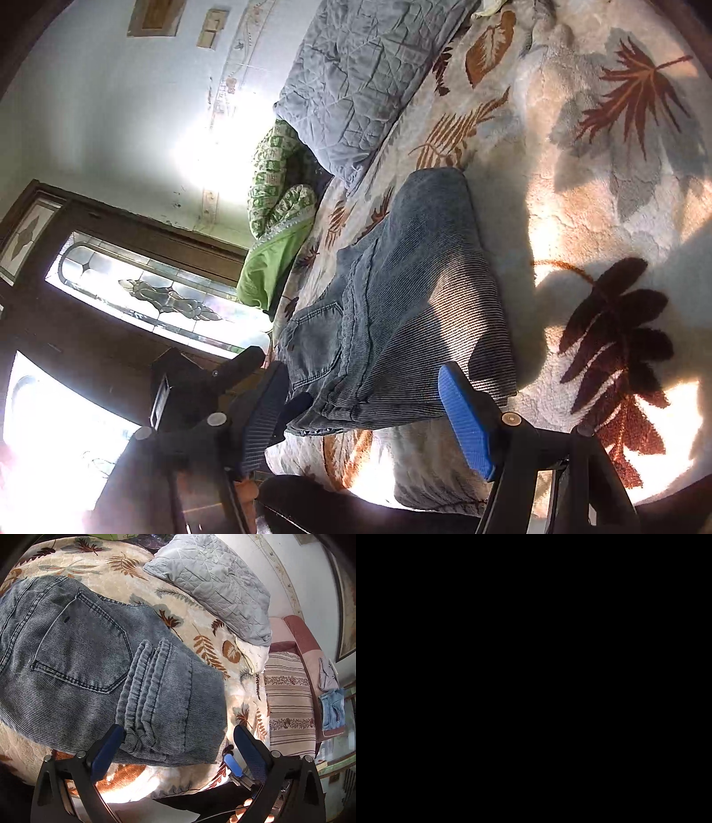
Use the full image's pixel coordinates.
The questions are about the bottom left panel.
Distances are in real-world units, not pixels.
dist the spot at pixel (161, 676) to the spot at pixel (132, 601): 18 cm
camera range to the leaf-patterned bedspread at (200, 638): 36 cm
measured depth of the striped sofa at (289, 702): 55 cm
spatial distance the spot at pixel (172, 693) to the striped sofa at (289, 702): 71 cm
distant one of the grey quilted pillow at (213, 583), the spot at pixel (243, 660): the spot at pixel (243, 660)
